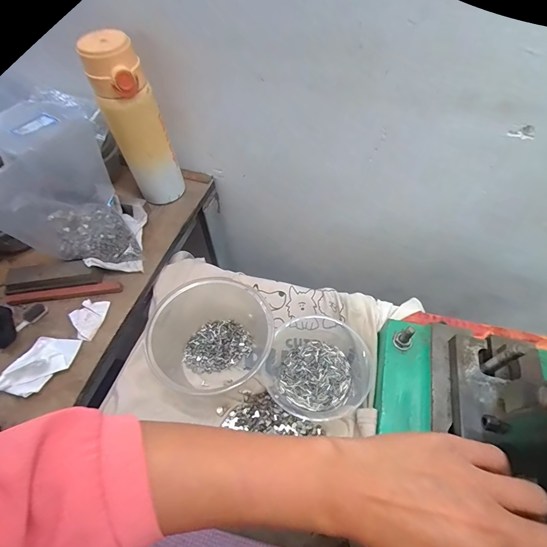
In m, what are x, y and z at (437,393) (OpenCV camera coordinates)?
(0.168, 0.124, 0.337)

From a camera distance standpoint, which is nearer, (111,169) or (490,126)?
(490,126)

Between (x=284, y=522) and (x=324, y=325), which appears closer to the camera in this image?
(x=284, y=522)

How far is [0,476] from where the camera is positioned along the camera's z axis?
17.4 cm

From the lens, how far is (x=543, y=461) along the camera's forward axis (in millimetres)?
239

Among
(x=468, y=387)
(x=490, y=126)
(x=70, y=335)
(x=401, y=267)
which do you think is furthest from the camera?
(x=401, y=267)

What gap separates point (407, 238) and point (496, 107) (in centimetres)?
23.6

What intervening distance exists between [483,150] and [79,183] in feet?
1.700

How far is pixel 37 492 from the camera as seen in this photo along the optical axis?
17.7 cm

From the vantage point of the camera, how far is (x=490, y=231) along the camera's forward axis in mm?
490

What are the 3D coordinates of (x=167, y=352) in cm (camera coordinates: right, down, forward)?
(-14.1, 10.5, 43.4)

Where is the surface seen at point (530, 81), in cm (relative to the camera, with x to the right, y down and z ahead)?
(24.8, -18.6, 31.7)

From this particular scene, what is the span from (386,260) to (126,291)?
0.443 meters

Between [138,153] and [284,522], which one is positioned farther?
[138,153]

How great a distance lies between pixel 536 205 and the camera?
434mm

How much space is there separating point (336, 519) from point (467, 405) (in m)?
0.194

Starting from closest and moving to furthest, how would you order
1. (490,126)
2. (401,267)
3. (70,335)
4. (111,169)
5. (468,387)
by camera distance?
(468,387) < (490,126) < (70,335) < (111,169) < (401,267)

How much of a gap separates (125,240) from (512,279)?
0.602 m

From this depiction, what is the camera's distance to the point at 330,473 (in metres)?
0.198

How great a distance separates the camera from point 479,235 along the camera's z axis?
0.500 meters

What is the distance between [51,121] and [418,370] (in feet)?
2.047

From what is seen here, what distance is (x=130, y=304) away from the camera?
0.440 meters

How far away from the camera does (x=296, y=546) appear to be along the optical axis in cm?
31.4
